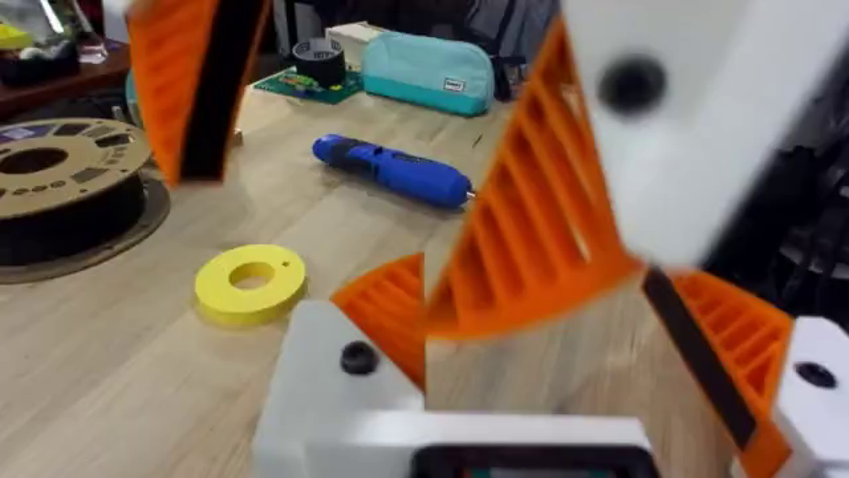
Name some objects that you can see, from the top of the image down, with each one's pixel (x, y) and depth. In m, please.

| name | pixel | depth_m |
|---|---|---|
| white cardboard box | [353, 39] | 0.921 |
| black tape roll | [321, 60] | 0.775 |
| teal pencil case | [457, 77] | 0.742 |
| green circuit board | [287, 82] | 0.814 |
| blue electric screwdriver | [434, 182] | 0.511 |
| yellow tape roll | [219, 302] | 0.376 |

